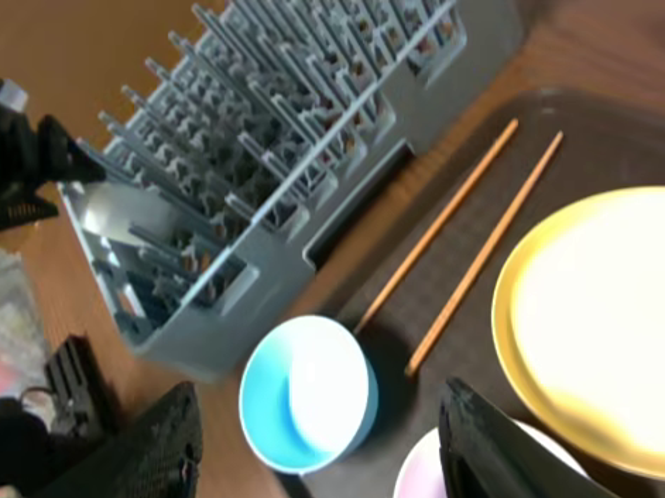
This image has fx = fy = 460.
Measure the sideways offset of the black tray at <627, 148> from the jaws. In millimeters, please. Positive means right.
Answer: 243
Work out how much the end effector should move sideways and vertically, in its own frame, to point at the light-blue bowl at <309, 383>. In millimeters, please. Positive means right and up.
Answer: [-2, -204]
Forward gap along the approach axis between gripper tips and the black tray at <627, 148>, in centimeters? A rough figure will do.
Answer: 28
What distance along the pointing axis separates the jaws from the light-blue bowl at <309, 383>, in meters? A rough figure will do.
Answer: 0.25
